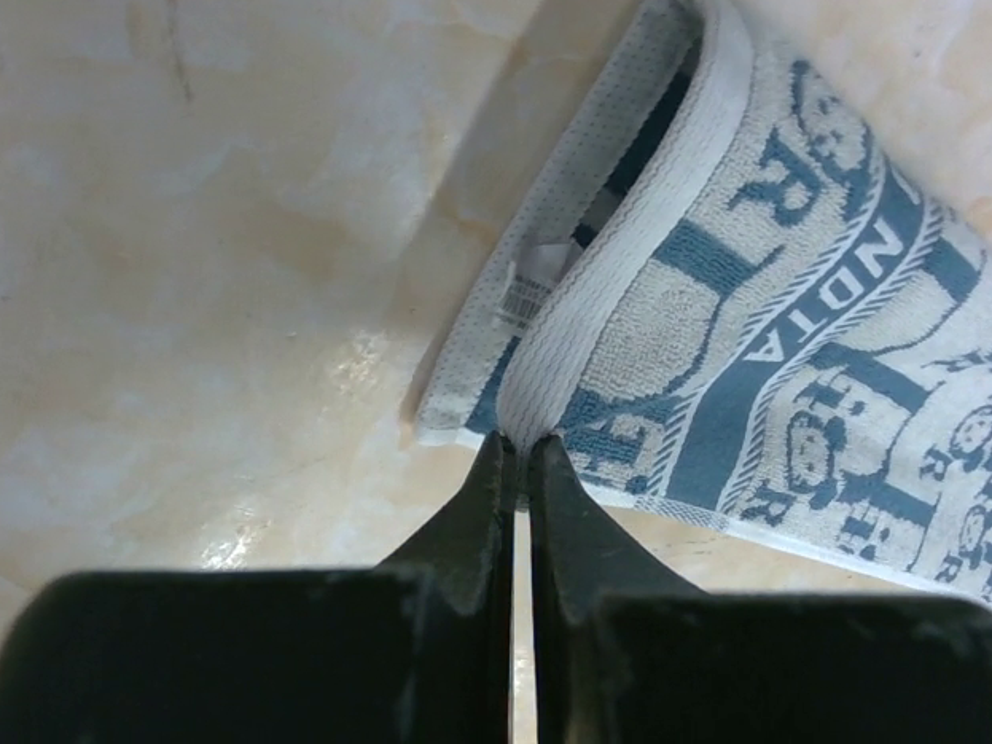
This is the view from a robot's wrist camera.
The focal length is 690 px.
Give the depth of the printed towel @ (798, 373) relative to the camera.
~21.0 cm
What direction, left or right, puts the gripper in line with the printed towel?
right
